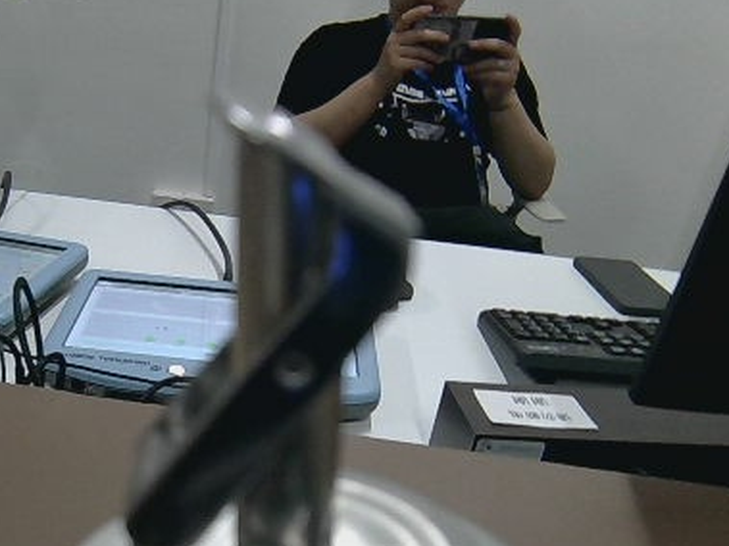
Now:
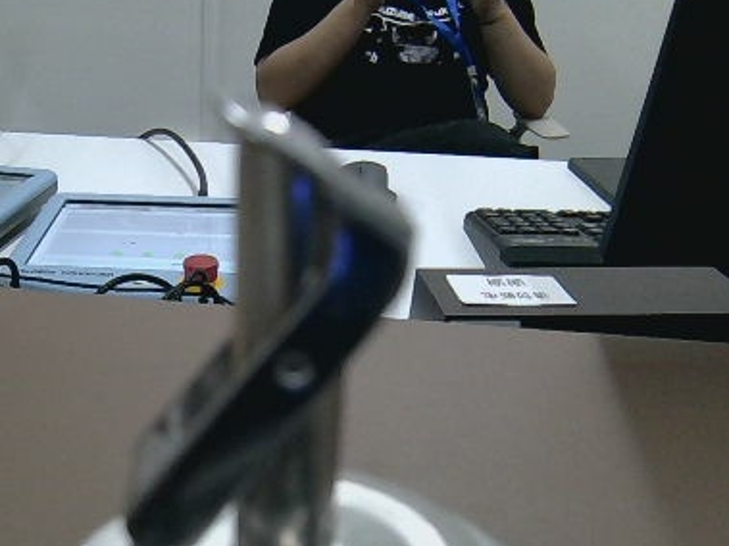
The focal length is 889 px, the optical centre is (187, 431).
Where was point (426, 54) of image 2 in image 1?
[433, 132]
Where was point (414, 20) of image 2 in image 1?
[423, 97]
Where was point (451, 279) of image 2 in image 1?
[478, 395]
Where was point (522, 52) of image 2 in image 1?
[525, 137]
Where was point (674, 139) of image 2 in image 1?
[707, 302]
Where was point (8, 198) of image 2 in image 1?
[43, 273]
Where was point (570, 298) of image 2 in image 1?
[591, 422]
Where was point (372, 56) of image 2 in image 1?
[381, 130]
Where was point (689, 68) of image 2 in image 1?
[726, 242]
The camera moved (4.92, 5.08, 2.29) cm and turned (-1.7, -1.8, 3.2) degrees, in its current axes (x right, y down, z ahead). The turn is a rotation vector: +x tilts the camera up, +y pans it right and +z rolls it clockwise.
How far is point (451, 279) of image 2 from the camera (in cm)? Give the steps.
In image 1: (478, 395)
Lens distortion: small
With the camera's turn undone = (478, 395) rotated by (1.7, 1.8, -3.2) degrees = (507, 351)
Shift in y = 351 - 279 = 72 px
Pixels from centre = 351 - 431 = -80 px
Depth = (focal length × move down - pixels from centre × move ahead) / shift = (889 × 5.08 - (-80) × 2.29) / 72 = (4516.12 - (-183.2)) / 72 = 4699.32 / 72 = 65.3 cm
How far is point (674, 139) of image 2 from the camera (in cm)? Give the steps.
In image 1: (707, 302)
Lens distortion: small
With the camera's turn undone = (707, 302) rotated by (1.7, 1.8, -3.2) degrees = (739, 242)
Shift in y = 242 - 139 = 103 px
Pixels from centre = 242 - 431 = -189 px
Depth = (focal length × move down - pixels from centre × move ahead) / shift = (889 × 5.08 - (-189) × 2.29) / 103 = (4516.12 - (-432.81)) / 103 = 4948.93 / 103 = 48.0 cm
